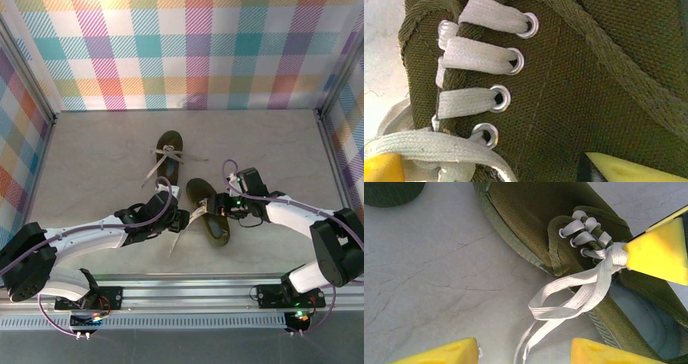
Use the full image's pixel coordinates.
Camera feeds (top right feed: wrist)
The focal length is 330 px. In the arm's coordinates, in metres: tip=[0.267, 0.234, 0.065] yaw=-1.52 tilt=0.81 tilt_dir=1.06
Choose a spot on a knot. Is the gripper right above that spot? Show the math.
Knot: at (465, 167)
Where the gripper would land: (491, 170)
Offset right in the image ≈ -0.005 m
Offset up in the image ≈ 0.001 m
Image right, in the arm's axes = (cos(yaw), sin(yaw)) = (cos(-1.52), sin(-1.52)) = (0.051, -0.999)
Image up, in the arm's axes = (-sin(yaw), cos(yaw)) = (0.999, 0.051)
Move = offset right × image right + offset up × image up = -0.005 × (0.051, -0.999) + 0.001 × (0.999, 0.051) = (0.001, 0.005) m
Goal = tip + move = (0.267, 0.234) + (0.001, 0.005) = (0.268, 0.239) m
Distance to move = √(0.001² + 0.005²) = 0.005 m
Lined up (within 0.02 m)? 0.005 < 0.02, so yes
